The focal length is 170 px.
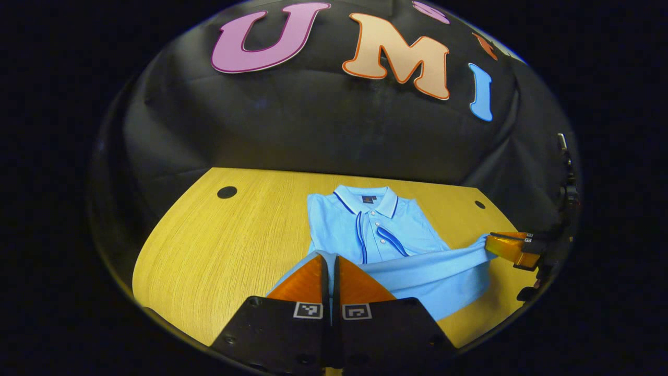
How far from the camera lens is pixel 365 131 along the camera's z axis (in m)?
0.411

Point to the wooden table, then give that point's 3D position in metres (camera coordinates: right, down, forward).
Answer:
(219, 245), at (-0.193, 0.102, 0.220)

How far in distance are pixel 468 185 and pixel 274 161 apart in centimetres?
73.8

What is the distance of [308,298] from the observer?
0.252 feet

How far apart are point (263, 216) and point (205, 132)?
364mm

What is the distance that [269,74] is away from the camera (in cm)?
29.0

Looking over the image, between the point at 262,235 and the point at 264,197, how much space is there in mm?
124

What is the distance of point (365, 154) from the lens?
45.4 cm

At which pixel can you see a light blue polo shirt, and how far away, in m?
[376,230], 0.306 m

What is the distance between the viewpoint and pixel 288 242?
25.7cm

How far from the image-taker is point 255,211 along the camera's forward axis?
0.309m

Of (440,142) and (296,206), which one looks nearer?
(296,206)

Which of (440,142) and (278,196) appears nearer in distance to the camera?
(278,196)

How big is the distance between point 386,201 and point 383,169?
148mm

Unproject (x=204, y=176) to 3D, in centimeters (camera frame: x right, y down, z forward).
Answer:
(-39.1, -5.3, 39.0)

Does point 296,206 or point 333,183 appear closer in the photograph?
point 296,206

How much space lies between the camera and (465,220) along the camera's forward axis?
34.8 cm

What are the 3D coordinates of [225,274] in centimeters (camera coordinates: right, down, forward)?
(-15.9, 13.7, 17.9)

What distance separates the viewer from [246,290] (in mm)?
167

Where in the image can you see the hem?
(433, 259)
